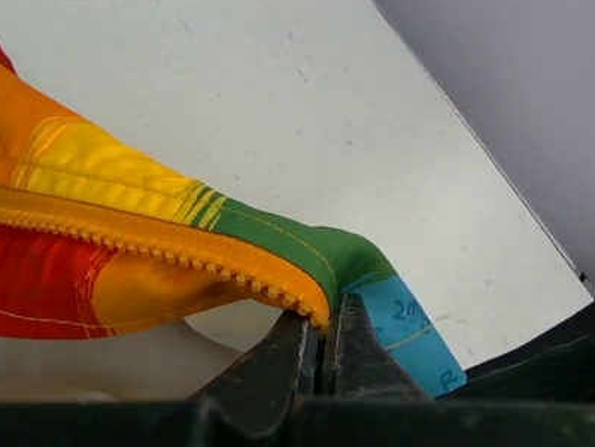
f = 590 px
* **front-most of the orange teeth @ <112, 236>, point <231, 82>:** orange teeth @ <112, 236>
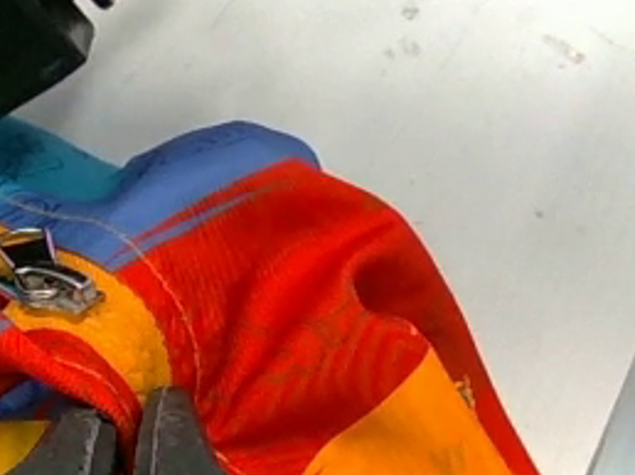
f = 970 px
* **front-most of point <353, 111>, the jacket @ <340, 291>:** jacket @ <340, 291>
